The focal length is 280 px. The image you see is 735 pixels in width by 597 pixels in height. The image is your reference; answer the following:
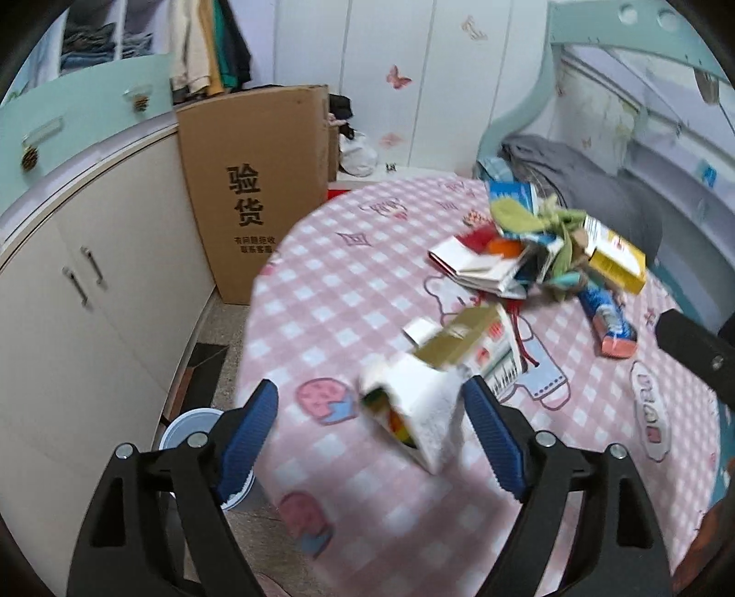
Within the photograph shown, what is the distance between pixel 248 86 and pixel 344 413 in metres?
1.434

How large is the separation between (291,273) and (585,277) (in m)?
0.246

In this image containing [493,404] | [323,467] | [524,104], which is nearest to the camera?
[493,404]

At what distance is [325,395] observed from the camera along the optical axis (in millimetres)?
139

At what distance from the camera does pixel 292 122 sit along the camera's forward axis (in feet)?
2.034

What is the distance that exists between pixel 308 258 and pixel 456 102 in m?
1.416

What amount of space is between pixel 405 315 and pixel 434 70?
1433 millimetres

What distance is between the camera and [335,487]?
10.6 centimetres

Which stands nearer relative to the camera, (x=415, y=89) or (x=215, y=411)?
(x=215, y=411)

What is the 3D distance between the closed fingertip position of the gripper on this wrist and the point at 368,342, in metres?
0.038

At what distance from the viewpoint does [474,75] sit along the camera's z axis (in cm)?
97.9

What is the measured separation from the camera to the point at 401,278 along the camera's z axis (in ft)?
0.688

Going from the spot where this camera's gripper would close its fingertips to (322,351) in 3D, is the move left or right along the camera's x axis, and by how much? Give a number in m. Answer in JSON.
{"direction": "left", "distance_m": 0.027}

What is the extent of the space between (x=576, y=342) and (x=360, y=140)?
1.246 metres

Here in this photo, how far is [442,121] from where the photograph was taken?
3.889 feet

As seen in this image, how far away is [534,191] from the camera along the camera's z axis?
0.238 metres

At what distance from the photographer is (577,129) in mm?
1071

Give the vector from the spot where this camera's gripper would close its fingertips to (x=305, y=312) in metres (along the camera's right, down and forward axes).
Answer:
(-0.041, -0.032, 0.048)

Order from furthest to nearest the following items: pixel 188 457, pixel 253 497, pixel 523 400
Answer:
pixel 253 497 → pixel 523 400 → pixel 188 457

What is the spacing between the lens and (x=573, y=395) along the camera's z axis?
0.470 feet

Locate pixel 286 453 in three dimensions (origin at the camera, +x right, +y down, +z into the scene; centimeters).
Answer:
(-3.9, 6.8, 11.5)

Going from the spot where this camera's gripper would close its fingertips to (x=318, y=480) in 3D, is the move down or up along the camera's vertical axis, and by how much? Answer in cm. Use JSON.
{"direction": "down", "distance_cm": 4.3}

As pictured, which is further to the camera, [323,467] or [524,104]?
[524,104]

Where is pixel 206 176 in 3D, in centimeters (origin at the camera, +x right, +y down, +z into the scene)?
(-50.9, -40.7, 70.5)

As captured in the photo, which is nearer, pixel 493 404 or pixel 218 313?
pixel 493 404

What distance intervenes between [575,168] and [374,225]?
4.143 feet

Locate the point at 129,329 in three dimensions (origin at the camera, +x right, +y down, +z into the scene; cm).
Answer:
(-63.3, 5.8, 54.0)
